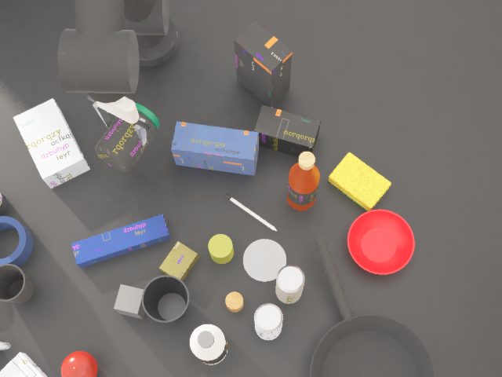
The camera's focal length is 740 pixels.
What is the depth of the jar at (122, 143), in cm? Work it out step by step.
Real size ≈ 13.4 cm
Edges: (108, 164), (147, 108)
Size in pixels = √((147 − 108)² + (164 − 108)²) = 68 px
Distance = focal length × real size ÷ size in pixels = 740 × 13.4 ÷ 68 = 145.8 cm
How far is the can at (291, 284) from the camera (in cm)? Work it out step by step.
Real size ≈ 4.9 cm
Edges: (276, 280), (302, 287)
Size in pixels = √((302 − 276)² + (287 − 280)²) = 27 px
Distance = focal length × real size ÷ size in pixels = 740 × 4.9 ÷ 27 = 134.3 cm
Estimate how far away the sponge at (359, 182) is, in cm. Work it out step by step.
Real size ≈ 11.2 cm
Edges: (337, 166), (381, 198)
Size in pixels = √((381 − 337)² + (198 − 166)²) = 54 px
Distance = focal length × real size ÷ size in pixels = 740 × 11.2 ÷ 54 = 153.5 cm
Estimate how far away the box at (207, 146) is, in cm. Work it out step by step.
Real size ≈ 17.4 cm
Edges: (172, 142), (257, 154)
Size in pixels = √((257 − 172)² + (154 − 142)²) = 86 px
Distance = focal length × real size ÷ size in pixels = 740 × 17.4 ÷ 86 = 149.7 cm
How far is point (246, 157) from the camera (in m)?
1.500
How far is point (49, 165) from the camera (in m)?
1.537
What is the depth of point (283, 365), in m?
1.467
